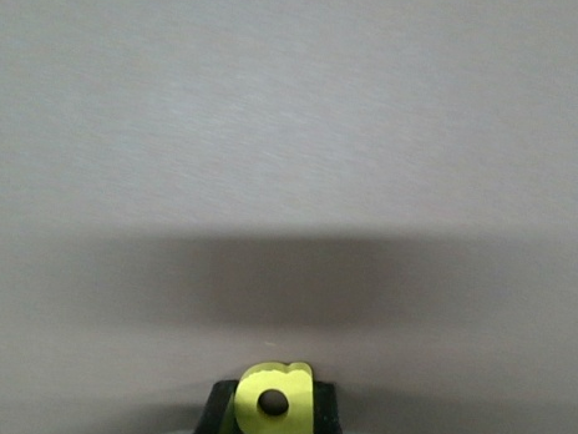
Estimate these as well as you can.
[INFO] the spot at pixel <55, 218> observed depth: 0.154m
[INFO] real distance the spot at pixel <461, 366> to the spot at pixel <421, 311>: 0.023m
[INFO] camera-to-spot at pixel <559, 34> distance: 0.151m
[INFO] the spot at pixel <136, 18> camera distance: 0.152m
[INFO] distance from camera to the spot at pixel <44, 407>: 0.156m
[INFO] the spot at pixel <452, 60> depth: 0.151m
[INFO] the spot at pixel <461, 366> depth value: 0.155m
